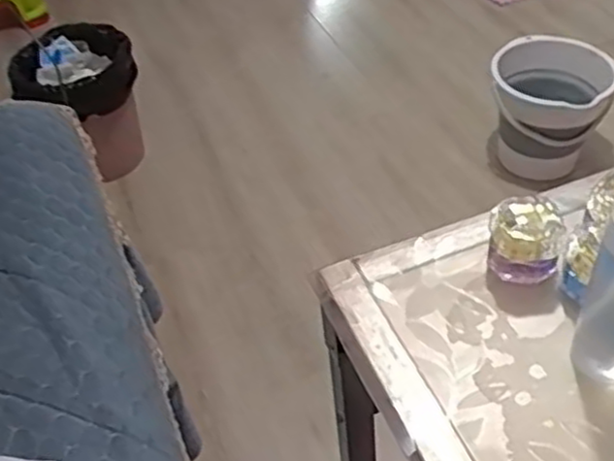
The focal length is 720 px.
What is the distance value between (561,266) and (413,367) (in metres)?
0.138

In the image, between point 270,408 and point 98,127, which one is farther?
point 98,127

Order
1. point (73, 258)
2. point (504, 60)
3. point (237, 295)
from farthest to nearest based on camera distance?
point (504, 60) > point (237, 295) > point (73, 258)

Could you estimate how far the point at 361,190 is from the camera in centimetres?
165.4

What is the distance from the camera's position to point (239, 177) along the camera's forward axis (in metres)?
1.641

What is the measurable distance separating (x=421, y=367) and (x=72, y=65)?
1.048 metres

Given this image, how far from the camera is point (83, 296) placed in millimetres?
810

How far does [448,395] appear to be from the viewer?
47.9 centimetres

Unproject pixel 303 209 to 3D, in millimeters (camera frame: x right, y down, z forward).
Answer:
(-9, -49, 1655)

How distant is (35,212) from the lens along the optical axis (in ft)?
2.845

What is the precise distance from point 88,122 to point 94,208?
497 mm

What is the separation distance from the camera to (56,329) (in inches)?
30.47

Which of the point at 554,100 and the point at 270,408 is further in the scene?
the point at 554,100

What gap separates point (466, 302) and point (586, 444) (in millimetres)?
130

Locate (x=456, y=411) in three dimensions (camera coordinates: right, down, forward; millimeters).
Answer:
(97, 118, 470)

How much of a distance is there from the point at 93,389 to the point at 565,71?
3.854 ft

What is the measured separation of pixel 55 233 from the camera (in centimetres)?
85.9

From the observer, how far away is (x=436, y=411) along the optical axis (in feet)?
1.548

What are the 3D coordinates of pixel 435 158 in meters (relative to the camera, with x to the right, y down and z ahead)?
(0.294, -0.165, 1.650)

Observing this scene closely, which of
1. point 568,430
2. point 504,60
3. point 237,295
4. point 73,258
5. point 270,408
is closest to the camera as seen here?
point 568,430

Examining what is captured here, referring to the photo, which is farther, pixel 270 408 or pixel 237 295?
pixel 237 295

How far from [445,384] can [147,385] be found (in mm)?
387

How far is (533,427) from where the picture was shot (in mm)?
460
